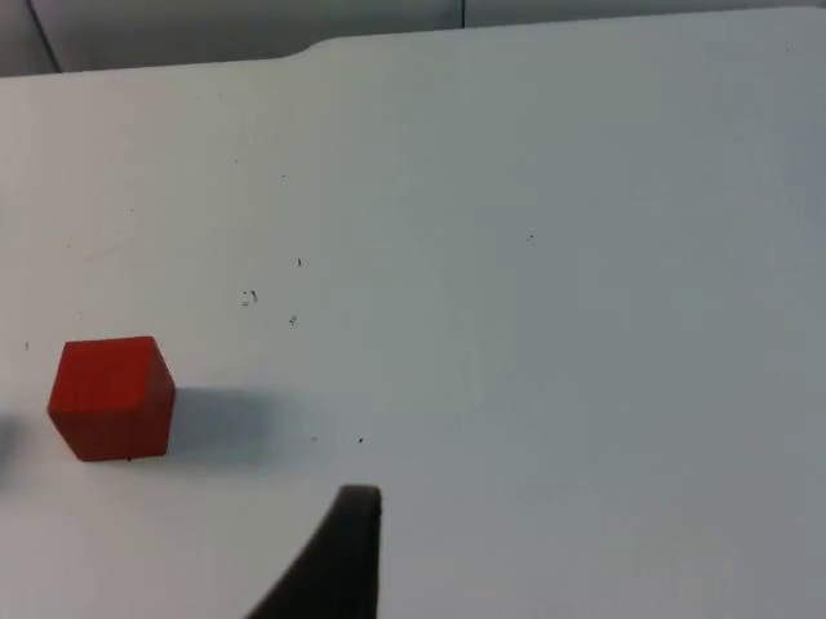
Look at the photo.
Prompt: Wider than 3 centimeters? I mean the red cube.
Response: Yes.

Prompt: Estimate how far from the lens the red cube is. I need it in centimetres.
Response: 42.1

